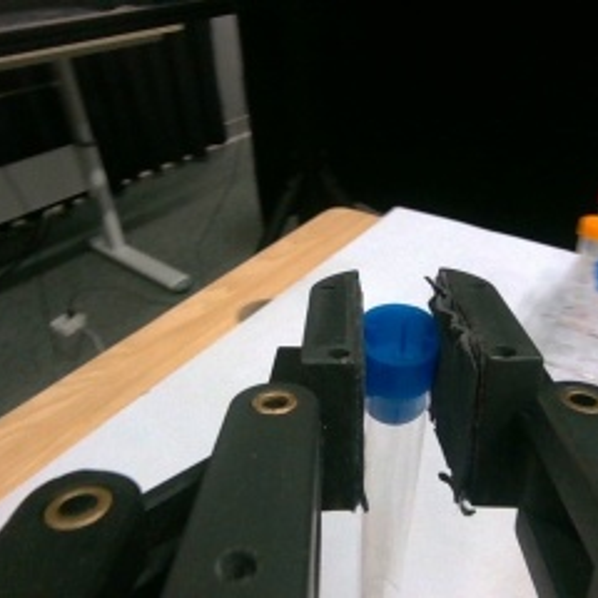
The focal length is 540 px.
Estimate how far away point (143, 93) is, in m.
2.280
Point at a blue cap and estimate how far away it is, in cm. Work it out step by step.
Pixel: (397, 350)
Endpoints: (401, 305), (401, 422)
Span in the image = 422 - 305 = 117 px
Actual span ≈ 2.1 cm
Depth = focal length × actual span / span in the image = 540 × 2.1 / 117 = 9.7 cm
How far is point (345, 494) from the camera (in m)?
0.081
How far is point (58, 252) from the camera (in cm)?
191.0
